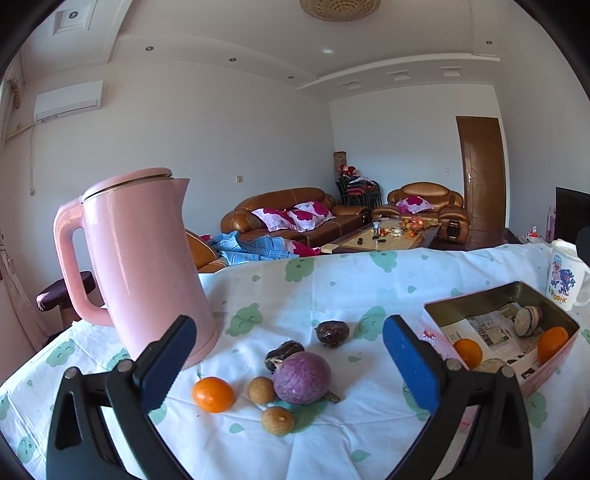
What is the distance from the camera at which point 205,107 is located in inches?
89.65

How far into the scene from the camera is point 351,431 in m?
0.14

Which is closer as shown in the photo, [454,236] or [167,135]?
[167,135]

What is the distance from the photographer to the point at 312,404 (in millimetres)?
171

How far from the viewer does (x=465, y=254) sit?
0.30 meters

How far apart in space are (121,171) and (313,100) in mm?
3734

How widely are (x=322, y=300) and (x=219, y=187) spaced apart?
102.92 inches

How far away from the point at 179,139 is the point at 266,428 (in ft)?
8.98

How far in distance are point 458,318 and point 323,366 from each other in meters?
0.20

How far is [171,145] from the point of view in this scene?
6.786ft

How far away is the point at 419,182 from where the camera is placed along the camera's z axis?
3331 mm

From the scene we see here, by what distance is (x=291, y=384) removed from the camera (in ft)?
0.52

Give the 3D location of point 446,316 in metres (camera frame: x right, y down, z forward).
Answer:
(0.196, 0.079, 0.222)

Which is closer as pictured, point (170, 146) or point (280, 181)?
point (170, 146)

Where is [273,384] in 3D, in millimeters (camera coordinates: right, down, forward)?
(-13, 114, 173)

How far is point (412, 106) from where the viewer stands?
3.12 metres

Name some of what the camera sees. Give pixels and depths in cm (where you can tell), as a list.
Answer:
- purple round fruit (301,377): 15.8 cm
- pink tin (553,355)
- white lidded mug (564,281)
- pink kettle (144,266): 19.9 cm

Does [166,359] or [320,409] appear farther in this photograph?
[320,409]
